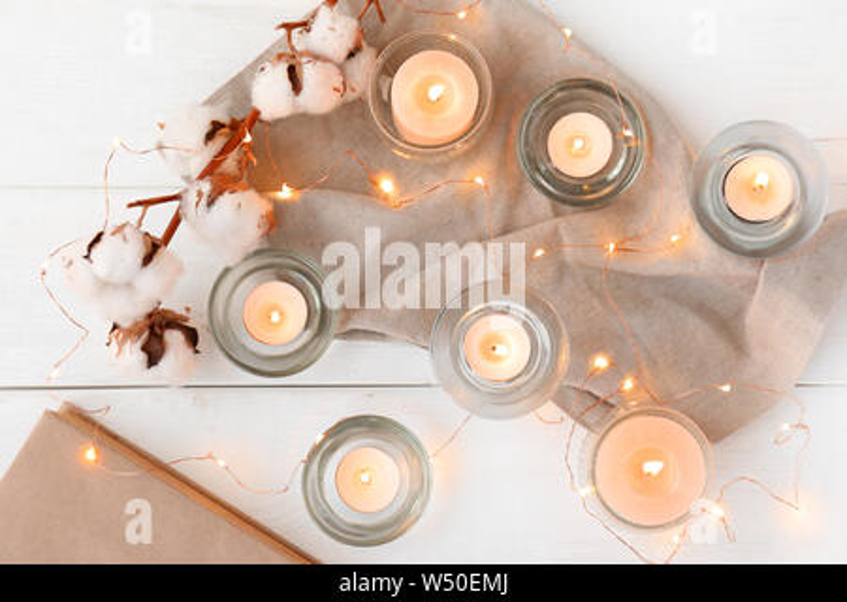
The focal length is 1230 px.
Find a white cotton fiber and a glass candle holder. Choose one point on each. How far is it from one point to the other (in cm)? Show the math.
White cotton fiber: pixel (228, 221), depth ≈ 68.7 cm
Glass candle holder: pixel (759, 189), depth ≈ 71.3 cm
Offset across the image ≈ 30.4 cm
Depth offset = 71.3 - 68.7 = 2.6 cm
Straight-line distance = √(offset across the image² + depth offset²) = √(30.4² + 2.6²) = 30.5 cm
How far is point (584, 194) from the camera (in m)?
0.727
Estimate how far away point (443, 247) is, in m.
0.739
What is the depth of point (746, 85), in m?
0.749
